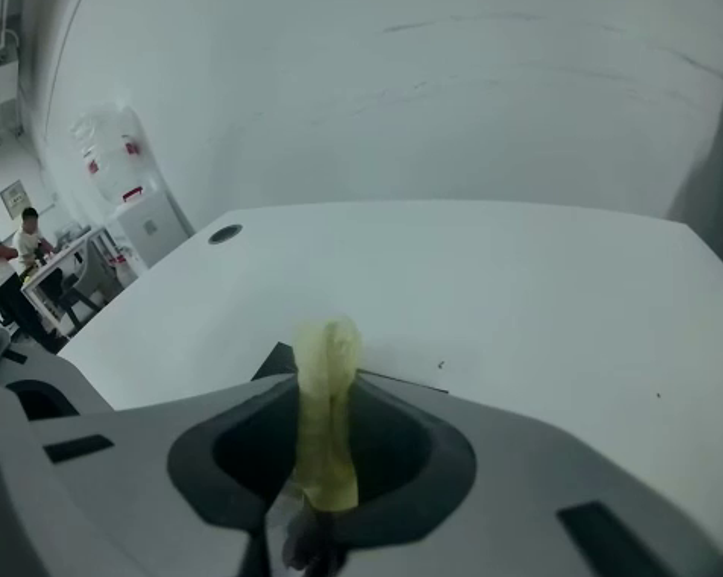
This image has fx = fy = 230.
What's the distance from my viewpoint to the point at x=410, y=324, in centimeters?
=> Maybe 18 cm.
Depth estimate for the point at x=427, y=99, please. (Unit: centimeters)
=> That's 41 cm.
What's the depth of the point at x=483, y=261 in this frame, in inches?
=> 8 in from the camera.
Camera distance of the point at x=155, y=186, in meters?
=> About 0.80 m from the camera.
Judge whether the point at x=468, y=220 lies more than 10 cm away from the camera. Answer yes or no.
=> yes
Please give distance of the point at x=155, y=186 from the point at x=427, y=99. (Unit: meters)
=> About 1.24 m.
